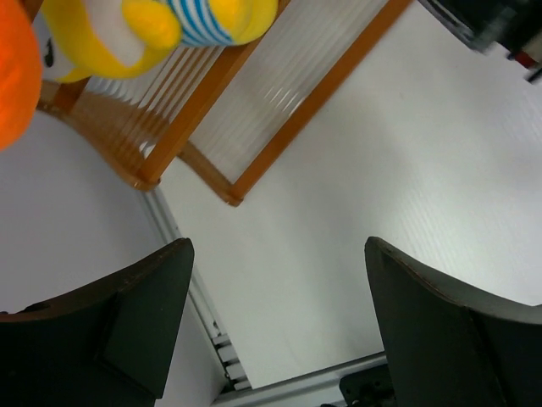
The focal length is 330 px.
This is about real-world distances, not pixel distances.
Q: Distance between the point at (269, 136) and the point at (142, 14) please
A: 236 millimetres
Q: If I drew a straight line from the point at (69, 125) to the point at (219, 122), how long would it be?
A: 191 millimetres
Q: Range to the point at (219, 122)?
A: 453 millimetres
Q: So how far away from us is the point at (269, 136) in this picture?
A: 430 millimetres
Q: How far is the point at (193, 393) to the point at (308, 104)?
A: 444 millimetres
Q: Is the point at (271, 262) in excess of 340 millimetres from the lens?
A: yep
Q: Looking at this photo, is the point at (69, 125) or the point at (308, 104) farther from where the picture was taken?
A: the point at (308, 104)
